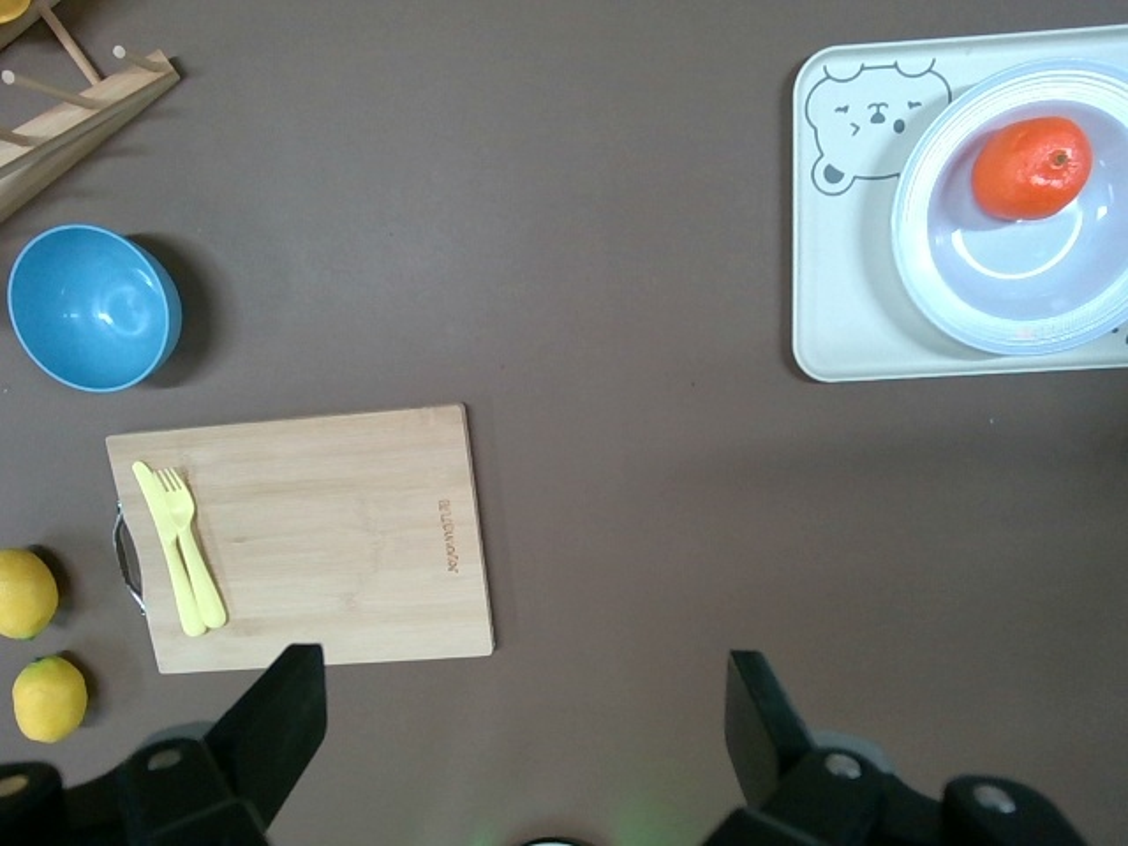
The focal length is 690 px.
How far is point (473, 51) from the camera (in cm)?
55.2
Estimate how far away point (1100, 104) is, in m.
0.53
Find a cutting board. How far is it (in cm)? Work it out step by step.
Pixel: (339, 536)
Endpoints: (137, 559), (478, 529)
Size in pixels = sqrt((478 - 137)^2 + (559 - 529)^2) = 342 px
True size: about 32.6 cm
Distance = focal length * true size / size in pixels = 690 * 32.6 / 342 = 65.8 cm
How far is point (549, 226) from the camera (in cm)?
57.7
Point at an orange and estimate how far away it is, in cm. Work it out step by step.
Pixel: (1031, 168)
Endpoints: (1031, 118), (1031, 219)
Size in pixels = 219 - 118 = 101 px
True size: about 7.1 cm
Distance = focal length * true size / size in pixels = 690 * 7.1 / 101 = 48.5 cm
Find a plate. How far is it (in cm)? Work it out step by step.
Pixel: (1012, 286)
Endpoints: (1009, 69), (1009, 353)
Size in pixels = 353 - 69 = 284 px
True size: about 22.4 cm
Distance = focal length * true size / size in pixels = 690 * 22.4 / 284 = 54.4 cm
